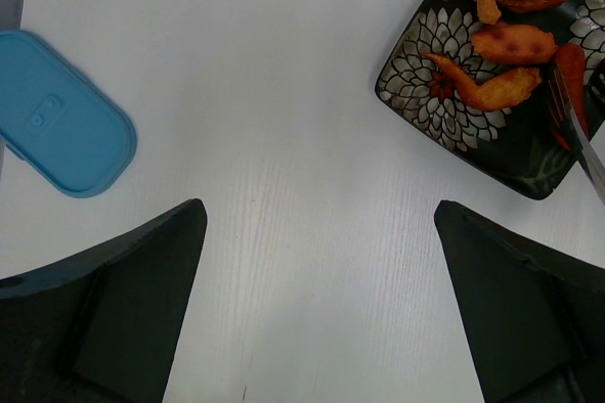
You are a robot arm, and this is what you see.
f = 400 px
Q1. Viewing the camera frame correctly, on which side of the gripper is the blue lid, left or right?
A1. left

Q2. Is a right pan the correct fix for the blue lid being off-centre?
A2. no

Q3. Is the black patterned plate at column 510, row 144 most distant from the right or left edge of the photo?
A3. left

